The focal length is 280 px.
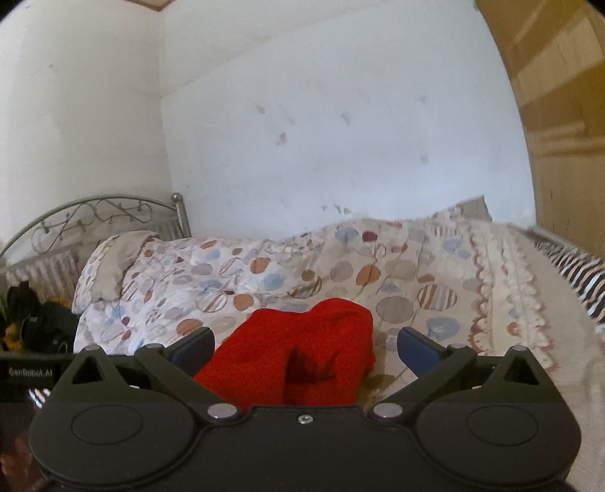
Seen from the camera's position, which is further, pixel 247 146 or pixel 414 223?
pixel 247 146

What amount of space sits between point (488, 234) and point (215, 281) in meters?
0.735

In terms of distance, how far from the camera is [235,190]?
1748mm

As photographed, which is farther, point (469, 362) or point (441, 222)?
point (441, 222)

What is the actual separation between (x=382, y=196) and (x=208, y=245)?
939 millimetres

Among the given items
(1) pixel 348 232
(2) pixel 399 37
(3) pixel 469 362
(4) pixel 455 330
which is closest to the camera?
(3) pixel 469 362

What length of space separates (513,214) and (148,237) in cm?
176.0

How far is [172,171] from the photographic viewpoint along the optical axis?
1899 mm

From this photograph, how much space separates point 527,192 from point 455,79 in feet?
2.288

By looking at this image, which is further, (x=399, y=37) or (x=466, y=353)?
(x=399, y=37)

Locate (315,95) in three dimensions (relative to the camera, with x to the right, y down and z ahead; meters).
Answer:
(0.053, -0.926, 1.391)

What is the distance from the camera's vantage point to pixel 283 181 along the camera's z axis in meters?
1.612

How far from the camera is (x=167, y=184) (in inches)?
73.38

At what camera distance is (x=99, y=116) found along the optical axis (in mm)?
1280

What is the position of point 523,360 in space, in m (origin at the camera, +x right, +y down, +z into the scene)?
(0.067, 0.031, 0.064)

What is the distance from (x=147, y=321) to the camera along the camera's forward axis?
649mm

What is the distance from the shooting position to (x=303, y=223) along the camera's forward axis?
164.1 cm

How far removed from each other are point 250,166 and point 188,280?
1.115 metres

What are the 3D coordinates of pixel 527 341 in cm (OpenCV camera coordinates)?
(30.2, 10.9, 28.6)

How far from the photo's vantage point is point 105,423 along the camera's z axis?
0.042m

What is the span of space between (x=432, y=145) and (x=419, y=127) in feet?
0.375

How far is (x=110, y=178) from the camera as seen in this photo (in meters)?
1.405

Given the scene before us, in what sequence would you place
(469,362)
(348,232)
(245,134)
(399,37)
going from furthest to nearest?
(245,134)
(399,37)
(348,232)
(469,362)
